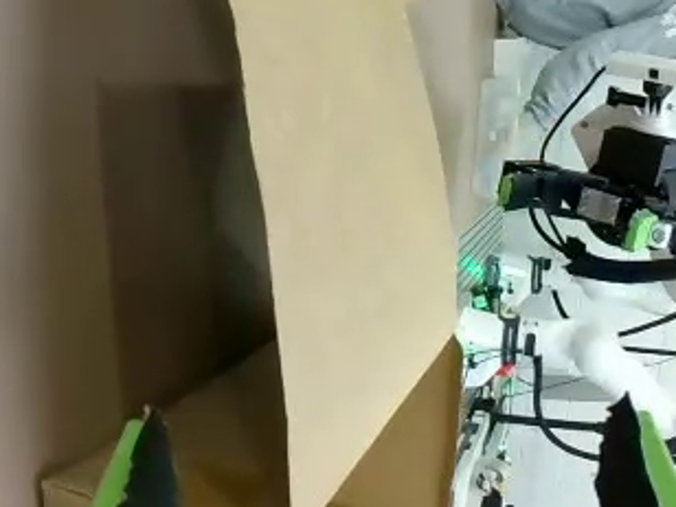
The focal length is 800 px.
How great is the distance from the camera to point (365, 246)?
0.268 m

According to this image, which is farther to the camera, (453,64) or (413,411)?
(453,64)

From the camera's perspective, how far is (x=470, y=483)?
198.0 cm

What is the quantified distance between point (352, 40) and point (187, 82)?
0.229 ft

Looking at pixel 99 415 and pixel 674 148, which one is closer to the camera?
pixel 99 415

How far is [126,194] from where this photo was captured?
0.887ft

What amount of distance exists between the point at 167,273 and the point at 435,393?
18.8 cm

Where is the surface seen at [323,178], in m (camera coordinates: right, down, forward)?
(-0.004, -0.022, 0.233)

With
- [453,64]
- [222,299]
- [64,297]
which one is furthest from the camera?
[453,64]

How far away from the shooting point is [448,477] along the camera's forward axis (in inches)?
17.21

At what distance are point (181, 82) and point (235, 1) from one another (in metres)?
0.120

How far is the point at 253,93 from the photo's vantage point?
18.8 centimetres

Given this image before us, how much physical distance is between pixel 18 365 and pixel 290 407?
0.086 metres

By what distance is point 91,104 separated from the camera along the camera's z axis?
0.798 ft

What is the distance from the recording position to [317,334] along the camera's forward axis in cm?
22.0

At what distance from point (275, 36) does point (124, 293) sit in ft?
0.388

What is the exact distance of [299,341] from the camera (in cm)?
20.8

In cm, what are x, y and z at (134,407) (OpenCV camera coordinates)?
(-7.6, 5.9, 29.0)

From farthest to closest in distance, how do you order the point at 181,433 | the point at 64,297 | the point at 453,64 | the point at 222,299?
the point at 453,64
the point at 222,299
the point at 181,433
the point at 64,297

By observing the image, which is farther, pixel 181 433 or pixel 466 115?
pixel 466 115

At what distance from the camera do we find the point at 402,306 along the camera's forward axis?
1.017 feet

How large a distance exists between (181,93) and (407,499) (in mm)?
272

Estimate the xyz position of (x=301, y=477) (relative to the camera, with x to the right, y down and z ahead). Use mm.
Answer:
(-10, 60, 207)
